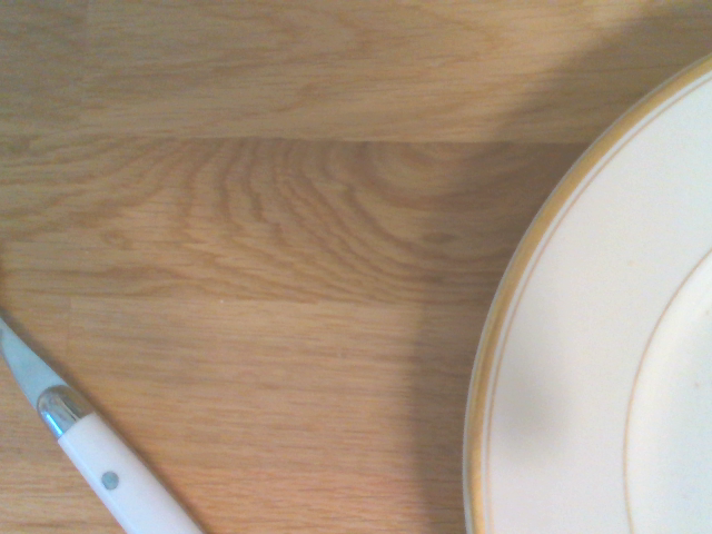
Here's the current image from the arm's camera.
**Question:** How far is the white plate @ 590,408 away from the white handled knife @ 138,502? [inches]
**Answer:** 4.9

